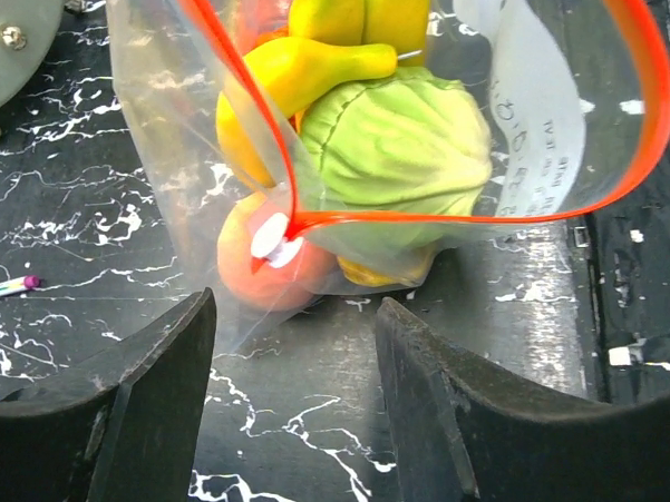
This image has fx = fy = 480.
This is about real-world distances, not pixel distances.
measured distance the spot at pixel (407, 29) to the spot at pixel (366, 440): 231 millimetres.
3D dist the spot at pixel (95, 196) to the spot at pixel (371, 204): 280 millimetres.
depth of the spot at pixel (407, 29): 224 millimetres.
